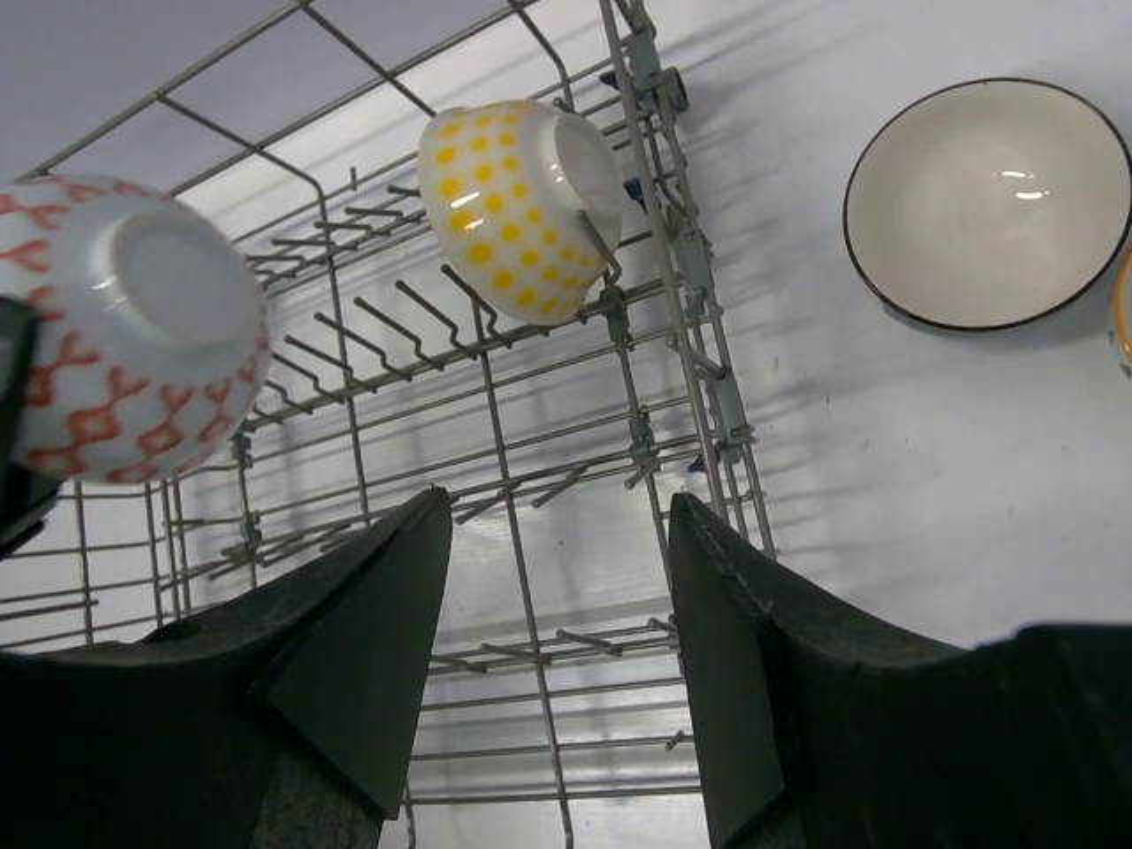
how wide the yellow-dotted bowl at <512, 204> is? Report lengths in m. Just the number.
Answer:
0.092
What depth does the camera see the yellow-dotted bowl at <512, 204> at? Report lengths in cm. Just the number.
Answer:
31.0
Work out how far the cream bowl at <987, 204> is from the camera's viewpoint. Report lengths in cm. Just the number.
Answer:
34.0
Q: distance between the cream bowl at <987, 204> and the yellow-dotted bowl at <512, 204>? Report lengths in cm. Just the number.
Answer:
23.4
